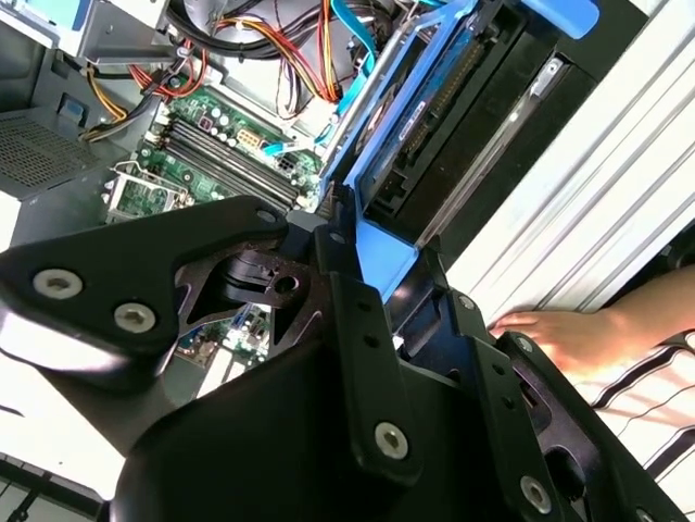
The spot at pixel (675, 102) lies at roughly 395 mm from the camera.
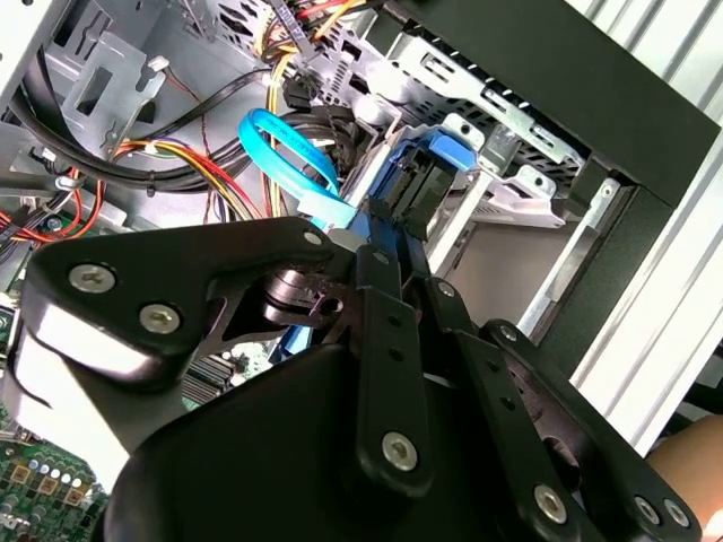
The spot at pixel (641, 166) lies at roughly 165 mm from the camera.
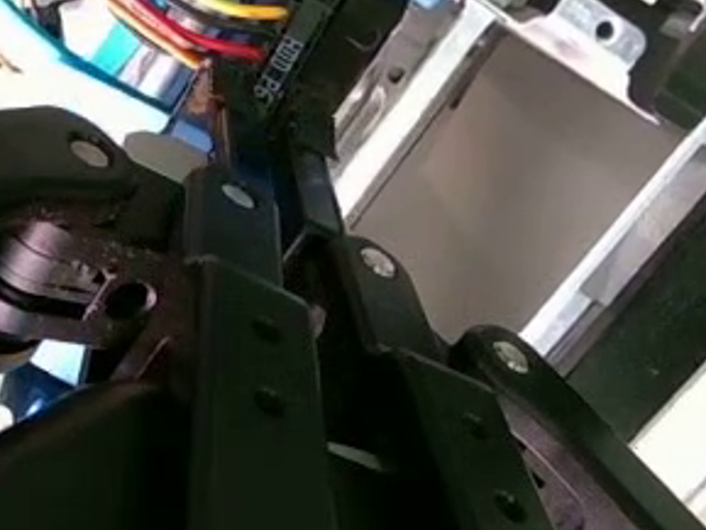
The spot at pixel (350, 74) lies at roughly 169 mm from the camera.
